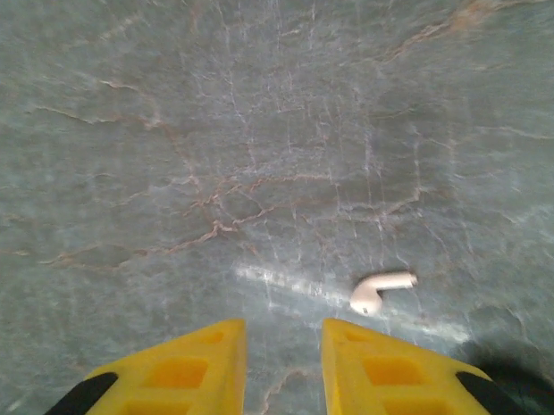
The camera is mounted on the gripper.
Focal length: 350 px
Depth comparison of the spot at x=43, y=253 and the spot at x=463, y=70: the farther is the spot at x=43, y=253.
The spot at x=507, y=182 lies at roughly fourteen centimetres from the camera.
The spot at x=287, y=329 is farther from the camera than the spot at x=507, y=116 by six centimetres.
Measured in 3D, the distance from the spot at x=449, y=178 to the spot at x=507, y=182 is two centimetres.
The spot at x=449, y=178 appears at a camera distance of fifteen centimetres.
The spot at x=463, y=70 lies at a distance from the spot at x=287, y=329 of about fifteen centimetres.
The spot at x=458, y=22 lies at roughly fourteen centimetres from the camera.
